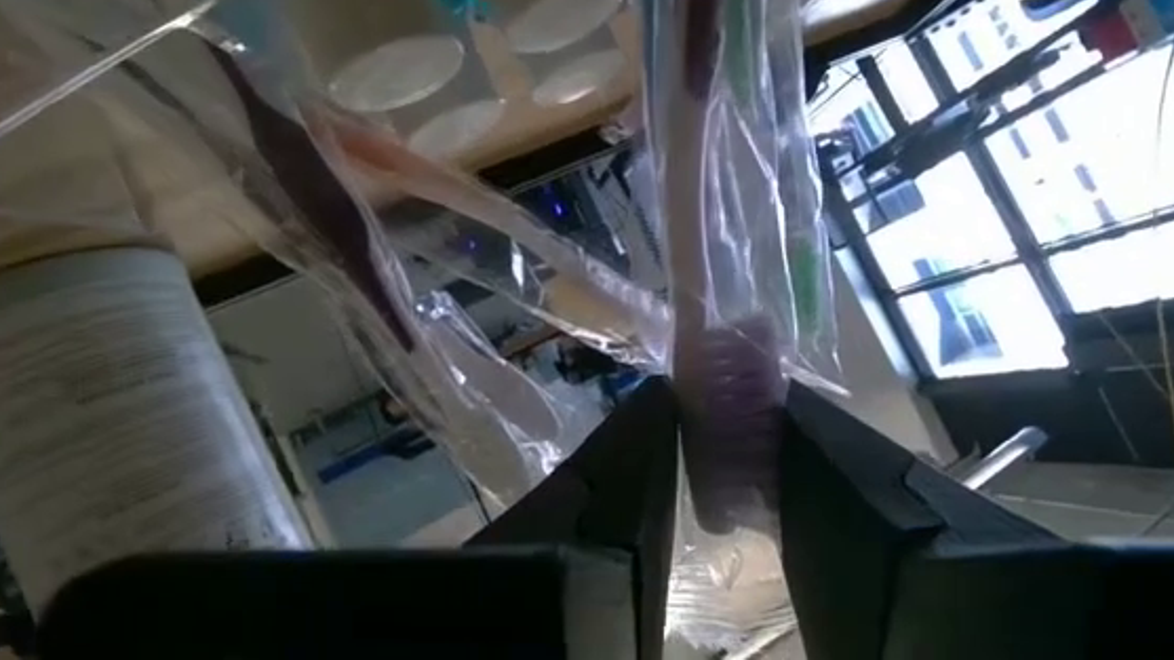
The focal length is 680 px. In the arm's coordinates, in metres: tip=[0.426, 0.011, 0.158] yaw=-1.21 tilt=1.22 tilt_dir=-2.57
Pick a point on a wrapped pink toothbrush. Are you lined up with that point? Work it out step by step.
Wrapped pink toothbrush: pixel (724, 357)
Going straight down, the gripper lands at: (527, 39)
Error right in the picture ≈ 0.002 m
Error up in the picture ≈ 0.017 m (as if seen from straight overhead; perspective puts the point's pixel below the landing spot)
Picture right, in the arm's axes = (cos(yaw), sin(yaw)) = (cos(-1.21), sin(-1.21)) = (0.353, -0.936)
Picture up, in the arm's axes = (-sin(yaw), cos(yaw)) = (0.936, 0.353)
Move = error right × picture right + error up × picture up = 0.002 × (0.353, -0.936) + 0.017 × (0.936, 0.353) = (0.017, 0.004) m
New position = tip + move = (0.426, 0.011) + (0.017, 0.004) = (0.443, 0.015) m
Length of the move = √(0.017² + 0.004²) = 0.017 m
Lined up (within 0.02 m)? 0.017 < 0.02, so yes
